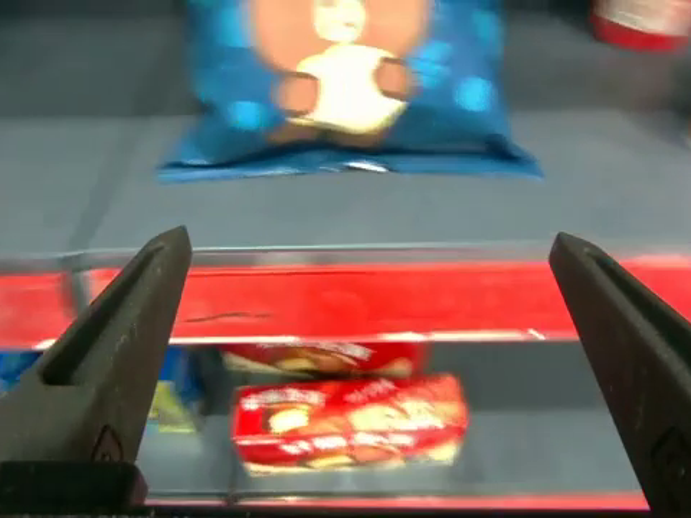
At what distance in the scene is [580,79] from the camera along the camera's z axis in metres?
0.338

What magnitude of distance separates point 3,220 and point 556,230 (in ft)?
0.931

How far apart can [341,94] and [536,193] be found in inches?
4.64

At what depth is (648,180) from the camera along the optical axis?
0.869 feet

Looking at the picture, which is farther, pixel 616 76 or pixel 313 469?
pixel 313 469

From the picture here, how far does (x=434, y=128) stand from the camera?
25.6 centimetres

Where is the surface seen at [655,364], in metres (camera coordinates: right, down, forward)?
(0.053, 0.018, 0.082)

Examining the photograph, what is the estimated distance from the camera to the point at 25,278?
0.227 meters

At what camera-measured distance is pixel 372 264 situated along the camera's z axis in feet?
0.756

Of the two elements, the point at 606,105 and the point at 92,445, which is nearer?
the point at 92,445

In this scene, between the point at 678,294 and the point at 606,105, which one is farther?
the point at 606,105

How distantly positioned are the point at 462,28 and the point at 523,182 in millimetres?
88

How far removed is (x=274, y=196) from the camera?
259 millimetres

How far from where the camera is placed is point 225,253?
23.1 cm

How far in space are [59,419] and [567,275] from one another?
0.107 meters

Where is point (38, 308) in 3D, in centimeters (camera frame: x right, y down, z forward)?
(-15.0, 2.4, 23.4)

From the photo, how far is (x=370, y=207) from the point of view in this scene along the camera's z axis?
25.4 cm
